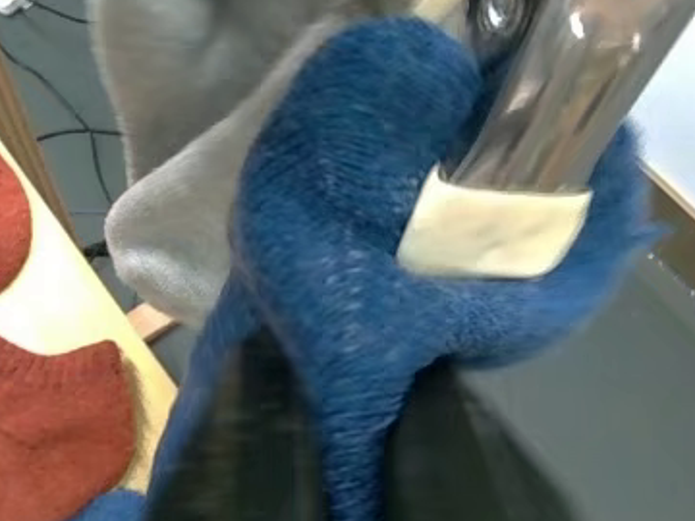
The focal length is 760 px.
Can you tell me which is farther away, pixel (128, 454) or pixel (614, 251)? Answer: Pixel (128, 454).
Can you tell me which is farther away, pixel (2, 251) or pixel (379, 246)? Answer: Pixel (2, 251).
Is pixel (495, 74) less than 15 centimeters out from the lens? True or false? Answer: True.
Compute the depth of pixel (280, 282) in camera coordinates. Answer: 7.8 centimeters.
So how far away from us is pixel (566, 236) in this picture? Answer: 8.7 centimeters.
